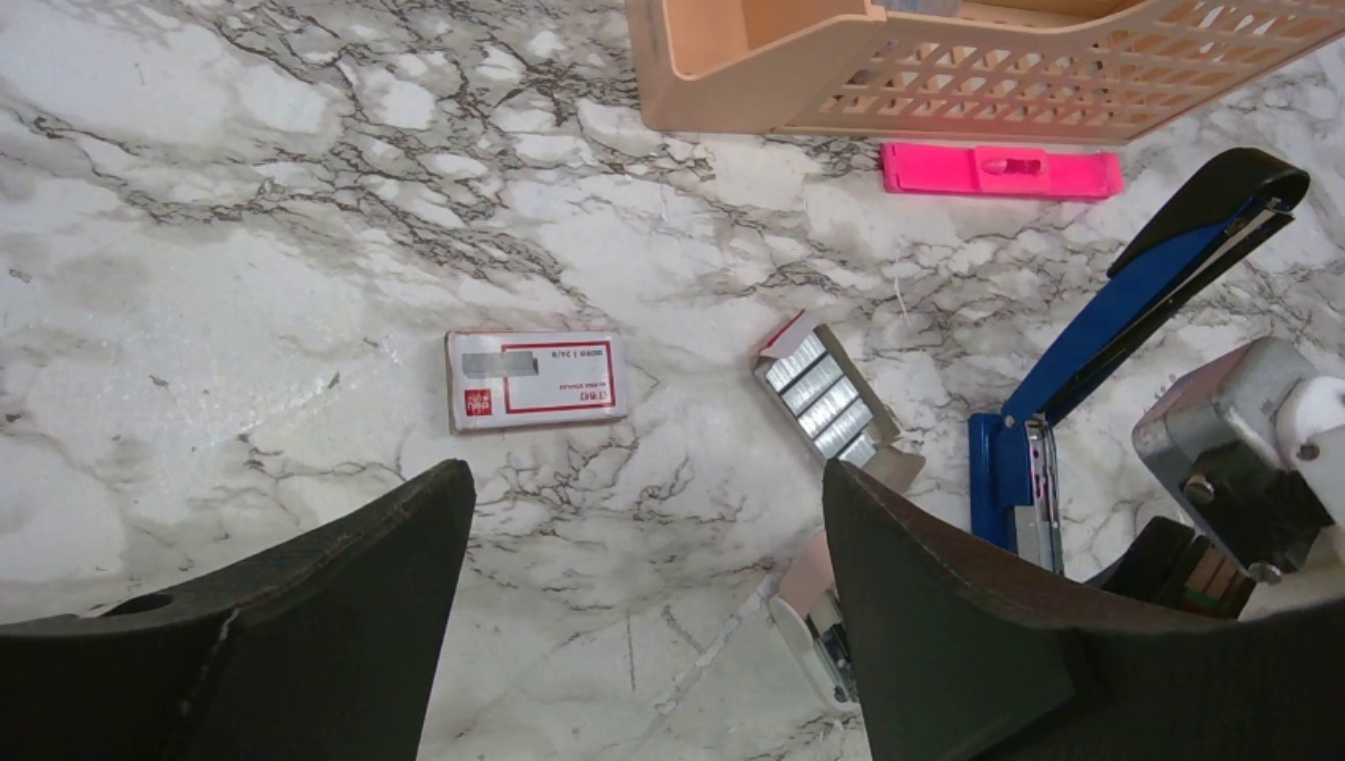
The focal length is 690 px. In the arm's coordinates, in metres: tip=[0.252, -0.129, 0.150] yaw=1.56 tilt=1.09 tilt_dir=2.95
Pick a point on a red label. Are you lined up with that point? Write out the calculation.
Red label: at (473, 395)
Where the gripper would land if it went straight down: (543, 496)
Offset right in the picture ≈ -0.030 m
Offset up in the picture ≈ 0.037 m
Picture right, in the arm's axes = (cos(yaw), sin(yaw)) = (cos(1.56), sin(1.56)) = (0.011, 1.000)
Picture up, in the arm's axes = (-sin(yaw), cos(yaw)) = (-1.000, 0.011)
Move = offset right × picture right + offset up × picture up = -0.030 × (0.011, 1.000) + 0.037 × (-1.000, 0.011) = (-0.037, -0.030) m
Goal = tip + move = (0.252, -0.129) + (-0.037, -0.030) = (0.215, -0.159) m
Distance to move = √((-0.037)² + (-0.030)²) = 0.048 m
Lined up (within 0.02 m)? 0.048 ≥ 0.02, so no
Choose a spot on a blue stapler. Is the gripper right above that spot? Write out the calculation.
Blue stapler: at (1225, 213)
Where the gripper would land if it went straight down: (543, 496)
Offset right in the picture ≈ 0.222 m
Offset up in the picture ≈ 0.100 m
Picture right, in the arm's axes = (cos(yaw), sin(yaw)) = (cos(1.56), sin(1.56)) = (0.011, 1.000)
Picture up, in the arm's axes = (-sin(yaw), cos(yaw)) = (-1.000, 0.011)
Move = offset right × picture right + offset up × picture up = 0.222 × (0.011, 1.000) + 0.100 × (-1.000, 0.011) = (-0.098, 0.223) m
Goal = tip + move = (0.252, -0.129) + (-0.098, 0.223) = (0.154, 0.094) m
Distance to move = √((-0.098)² + 0.223²) = 0.244 m
Lined up (within 0.02 m)? 0.244 ≥ 0.02, so no
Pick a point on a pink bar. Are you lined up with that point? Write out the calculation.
Pink bar: at (1020, 173)
Where the gripper would land if it went straight down: (543, 496)
Offset right in the picture ≈ 0.252 m
Offset up in the picture ≈ 0.180 m
Picture right, in the arm's axes = (cos(yaw), sin(yaw)) = (cos(1.56), sin(1.56)) = (0.011, 1.000)
Picture up, in the arm's axes = (-sin(yaw), cos(yaw)) = (-1.000, 0.011)
Move = offset right × picture right + offset up × picture up = 0.252 × (0.011, 1.000) + 0.180 × (-1.000, 0.011) = (-0.177, 0.254) m
Goal = tip + move = (0.252, -0.129) + (-0.177, 0.254) = (0.075, 0.125) m
Distance to move = √((-0.177)² + 0.254²) = 0.310 m
Lined up (within 0.02 m)? 0.310 ≥ 0.02, so no
